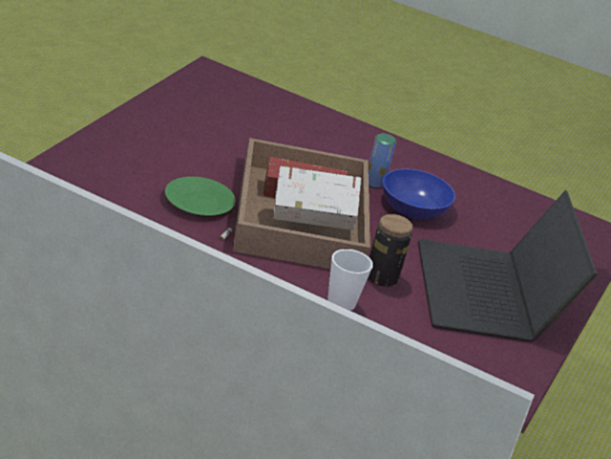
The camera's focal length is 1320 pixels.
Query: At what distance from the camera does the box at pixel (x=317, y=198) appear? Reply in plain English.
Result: From the lens, the box at pixel (x=317, y=198) is about 9.9 feet away.
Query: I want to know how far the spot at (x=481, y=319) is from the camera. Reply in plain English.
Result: The spot at (x=481, y=319) has a depth from the camera of 9.6 feet.
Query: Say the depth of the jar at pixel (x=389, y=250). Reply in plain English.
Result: The jar at pixel (x=389, y=250) lies at roughly 9.6 feet from the camera.
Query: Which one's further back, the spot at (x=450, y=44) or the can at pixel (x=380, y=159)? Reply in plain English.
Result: Between the spot at (x=450, y=44) and the can at pixel (x=380, y=159), the more distant from the lens is the spot at (x=450, y=44).
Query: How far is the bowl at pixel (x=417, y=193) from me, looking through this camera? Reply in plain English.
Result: Looking through the camera, the bowl at pixel (x=417, y=193) is about 10.9 feet away.
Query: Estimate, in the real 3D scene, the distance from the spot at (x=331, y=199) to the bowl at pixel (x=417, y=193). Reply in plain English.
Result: In the real scene, the spot at (x=331, y=199) and the bowl at pixel (x=417, y=193) are separated by 1.3 feet, point to point.
